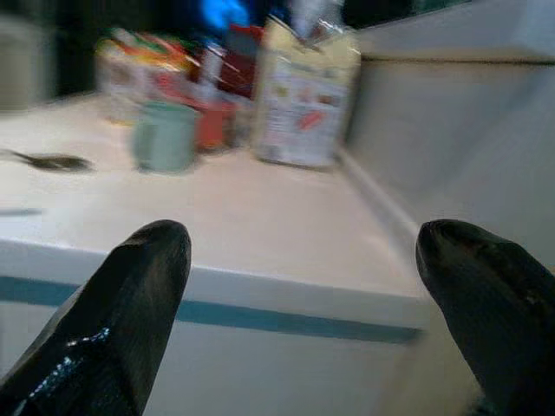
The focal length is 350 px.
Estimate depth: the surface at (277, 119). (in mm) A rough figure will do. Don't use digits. Five hundred ninety-nine millimetres.
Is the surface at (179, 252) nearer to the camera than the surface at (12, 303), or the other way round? The surface at (179, 252).
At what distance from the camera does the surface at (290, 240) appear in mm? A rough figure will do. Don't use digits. Three hundred seventy-four millimetres.
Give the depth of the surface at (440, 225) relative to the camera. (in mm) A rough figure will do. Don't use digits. Ninety-three millimetres.
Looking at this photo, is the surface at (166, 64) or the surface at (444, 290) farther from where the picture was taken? The surface at (166, 64).
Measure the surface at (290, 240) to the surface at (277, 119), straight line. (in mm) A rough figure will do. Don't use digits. Two hundred ninety-one millimetres.
